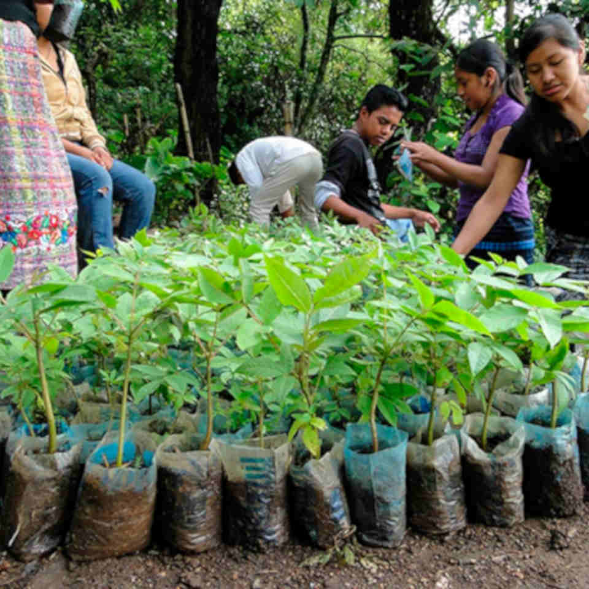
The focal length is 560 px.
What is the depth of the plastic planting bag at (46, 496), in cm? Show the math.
Edges: (46, 436), (35, 558)
True size ~ 25.7 cm
Apparent size = sqrt((46 - 35)**2 + (558 - 436)**2) = 122 px
Distance = focal length * true size / apparent size = 560 * 25.7 / 122 = 118.0 cm
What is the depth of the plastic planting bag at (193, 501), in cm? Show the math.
Edges: (189, 433), (189, 553)
True size ~ 25.5 cm
Apparent size = 553 - 433 = 120 px
Distance = focal length * true size / apparent size = 560 * 25.5 / 120 = 119.0 cm
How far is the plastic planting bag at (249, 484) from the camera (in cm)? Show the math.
Edges: (253, 437), (261, 549)
True size ~ 24.0 cm
Apparent size = sqrt((261 - 253)**2 + (549 - 437)**2) = 112 px
Distance = focal length * true size / apparent size = 560 * 24.0 / 112 = 120.0 cm
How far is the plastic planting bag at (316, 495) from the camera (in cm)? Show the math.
Edges: (322, 431), (333, 546)
True size ~ 24.6 cm
Apparent size = sqrt((333 - 322)**2 + (546 - 431)**2) = 116 px
Distance = focal length * true size / apparent size = 560 * 24.6 / 116 = 118.8 cm
